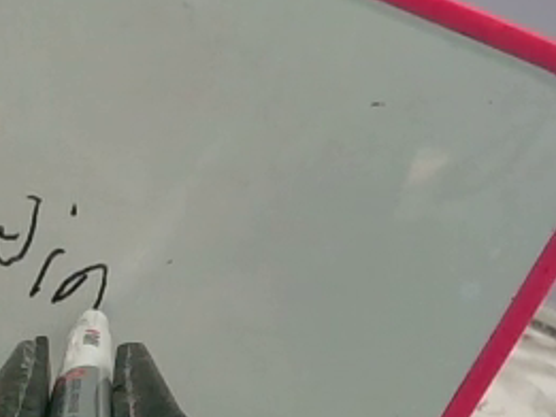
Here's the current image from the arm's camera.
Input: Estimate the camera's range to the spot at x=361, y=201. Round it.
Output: 8 in.
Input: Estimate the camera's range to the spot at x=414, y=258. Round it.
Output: 8 in.
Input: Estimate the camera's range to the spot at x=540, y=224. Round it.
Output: 8 in.
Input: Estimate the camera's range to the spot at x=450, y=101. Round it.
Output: 8 in.
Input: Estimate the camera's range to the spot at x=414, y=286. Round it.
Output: 8 in.
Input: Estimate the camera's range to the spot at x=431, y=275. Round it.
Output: 8 in.
